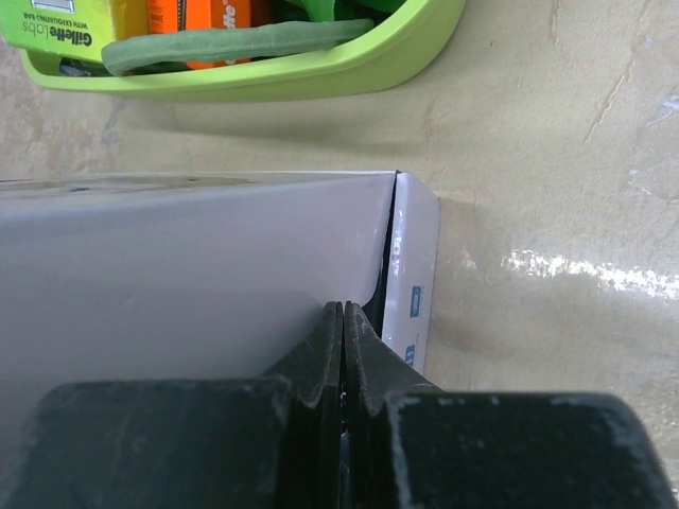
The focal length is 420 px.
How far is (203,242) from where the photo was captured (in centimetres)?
9.2

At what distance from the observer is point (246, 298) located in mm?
107

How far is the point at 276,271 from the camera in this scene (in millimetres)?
118

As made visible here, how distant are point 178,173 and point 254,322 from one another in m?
0.273

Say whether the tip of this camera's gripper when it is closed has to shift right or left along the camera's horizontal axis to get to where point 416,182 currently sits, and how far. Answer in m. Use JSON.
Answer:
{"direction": "right", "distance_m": 0.034}

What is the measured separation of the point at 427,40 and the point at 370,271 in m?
0.124

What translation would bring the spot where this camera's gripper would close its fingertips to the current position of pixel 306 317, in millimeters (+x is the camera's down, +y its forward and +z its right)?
(0, -16, -12)

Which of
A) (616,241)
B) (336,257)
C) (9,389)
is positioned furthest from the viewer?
(616,241)

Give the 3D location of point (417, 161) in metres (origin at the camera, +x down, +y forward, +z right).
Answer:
(-0.059, 0.249, 0.041)

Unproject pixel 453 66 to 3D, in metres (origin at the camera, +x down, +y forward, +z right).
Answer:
(-0.114, 0.243, 0.062)

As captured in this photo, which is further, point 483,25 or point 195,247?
point 483,25

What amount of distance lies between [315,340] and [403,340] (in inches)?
3.98

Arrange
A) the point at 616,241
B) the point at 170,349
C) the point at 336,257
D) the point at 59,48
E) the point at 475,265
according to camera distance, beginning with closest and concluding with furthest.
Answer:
the point at 170,349
the point at 336,257
the point at 616,241
the point at 475,265
the point at 59,48

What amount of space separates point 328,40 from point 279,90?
0.077 metres

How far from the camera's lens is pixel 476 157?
23.3 centimetres

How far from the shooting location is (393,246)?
0.613ft

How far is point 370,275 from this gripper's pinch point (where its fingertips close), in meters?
0.031

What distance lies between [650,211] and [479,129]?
9.4 centimetres

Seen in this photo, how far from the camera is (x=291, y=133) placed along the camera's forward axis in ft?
0.962

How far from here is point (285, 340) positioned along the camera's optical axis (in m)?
0.124

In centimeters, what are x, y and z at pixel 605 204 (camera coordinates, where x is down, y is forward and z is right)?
(-2.8, 20.3, 12.6)

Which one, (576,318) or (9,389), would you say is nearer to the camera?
(9,389)

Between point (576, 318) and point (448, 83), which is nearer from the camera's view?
point (576, 318)

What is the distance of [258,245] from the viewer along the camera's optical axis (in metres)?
0.109

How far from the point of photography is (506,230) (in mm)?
223

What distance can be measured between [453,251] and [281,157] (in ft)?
0.458

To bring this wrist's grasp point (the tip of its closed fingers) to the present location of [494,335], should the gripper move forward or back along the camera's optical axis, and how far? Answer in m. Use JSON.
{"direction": "forward", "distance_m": 0.072}
